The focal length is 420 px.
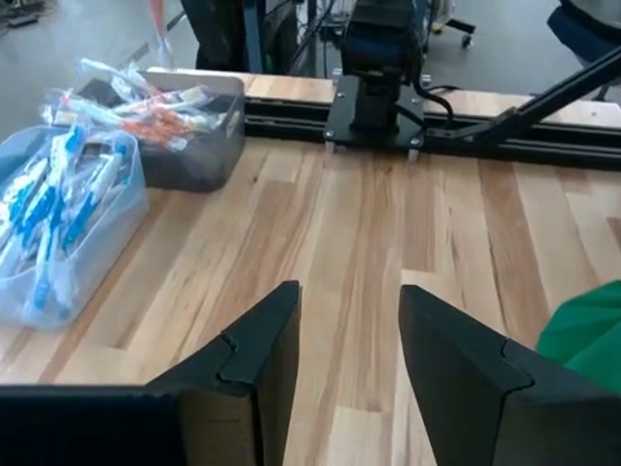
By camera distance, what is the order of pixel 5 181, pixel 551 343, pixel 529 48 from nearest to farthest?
pixel 551 343 → pixel 5 181 → pixel 529 48

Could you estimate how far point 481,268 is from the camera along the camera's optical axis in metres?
0.408

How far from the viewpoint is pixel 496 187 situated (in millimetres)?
496

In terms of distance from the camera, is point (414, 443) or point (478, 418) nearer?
point (478, 418)

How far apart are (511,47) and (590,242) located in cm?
309.8

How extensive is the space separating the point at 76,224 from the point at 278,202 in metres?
0.205

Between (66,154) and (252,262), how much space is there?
207 millimetres

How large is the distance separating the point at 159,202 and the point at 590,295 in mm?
449

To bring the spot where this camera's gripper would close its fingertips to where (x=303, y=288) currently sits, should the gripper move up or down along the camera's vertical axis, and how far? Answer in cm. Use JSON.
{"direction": "down", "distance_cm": 3.2}

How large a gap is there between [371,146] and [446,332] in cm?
47.7

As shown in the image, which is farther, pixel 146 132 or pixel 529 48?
pixel 529 48

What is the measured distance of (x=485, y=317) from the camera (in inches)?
14.49

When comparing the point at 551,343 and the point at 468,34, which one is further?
the point at 468,34

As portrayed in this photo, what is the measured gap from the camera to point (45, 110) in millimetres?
453

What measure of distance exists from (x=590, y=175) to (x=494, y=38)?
3.103 meters

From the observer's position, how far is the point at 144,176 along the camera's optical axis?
1.594ft

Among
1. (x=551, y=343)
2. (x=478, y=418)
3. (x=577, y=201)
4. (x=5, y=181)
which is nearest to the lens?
(x=478, y=418)

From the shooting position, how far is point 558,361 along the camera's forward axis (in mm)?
326

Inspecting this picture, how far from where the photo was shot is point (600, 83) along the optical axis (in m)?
0.447

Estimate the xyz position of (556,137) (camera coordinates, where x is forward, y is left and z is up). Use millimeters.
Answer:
(543, -323, 125)

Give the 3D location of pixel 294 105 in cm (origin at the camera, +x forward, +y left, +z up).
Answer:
(59.9, 2.3, 18.2)

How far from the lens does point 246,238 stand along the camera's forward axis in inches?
17.38

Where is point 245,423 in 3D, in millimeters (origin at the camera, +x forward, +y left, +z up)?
(53, 8, -24)

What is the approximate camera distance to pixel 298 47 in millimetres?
2419

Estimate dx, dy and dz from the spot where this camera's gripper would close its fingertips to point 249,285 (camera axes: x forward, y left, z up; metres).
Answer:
(0.288, 0.069, -0.030)

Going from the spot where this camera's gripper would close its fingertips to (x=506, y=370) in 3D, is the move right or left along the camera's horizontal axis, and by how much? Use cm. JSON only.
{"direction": "right", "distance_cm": 1.9}

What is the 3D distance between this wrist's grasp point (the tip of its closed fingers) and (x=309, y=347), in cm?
25.3
